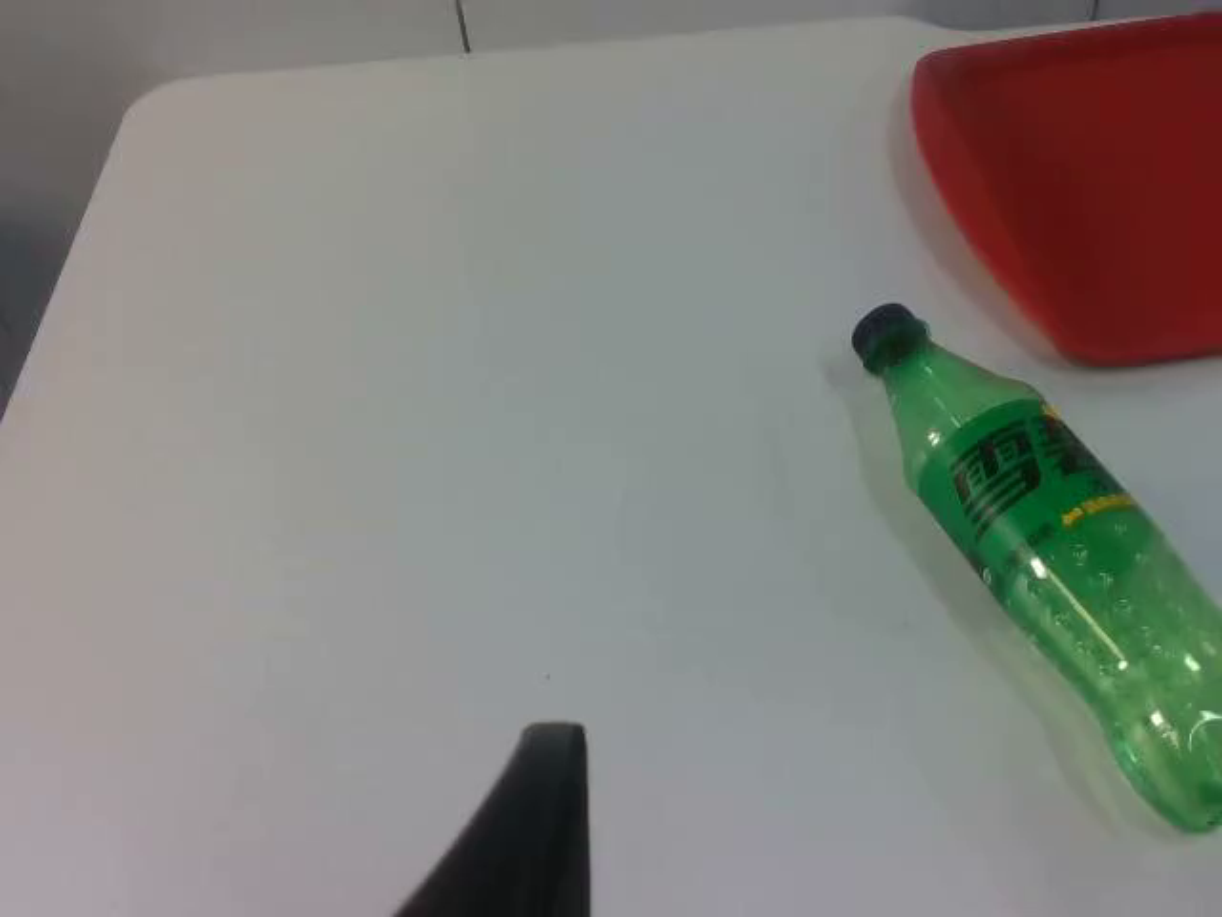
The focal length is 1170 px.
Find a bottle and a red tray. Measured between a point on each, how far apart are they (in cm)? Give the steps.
Bottle: pixel (1054, 535), depth ≈ 41.4 cm
Red tray: pixel (1072, 144), depth ≈ 63.9 cm
Offset in the image plane ≈ 22.1 cm
Depth offset = 63.9 − 41.4 = 22.5 cm
Distance = √(offset in the image plane² + depth offset²) = √(22.1² + 22.5²) = 31.5 cm
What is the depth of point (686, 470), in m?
0.516
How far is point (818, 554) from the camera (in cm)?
48.1
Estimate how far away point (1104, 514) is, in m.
0.413
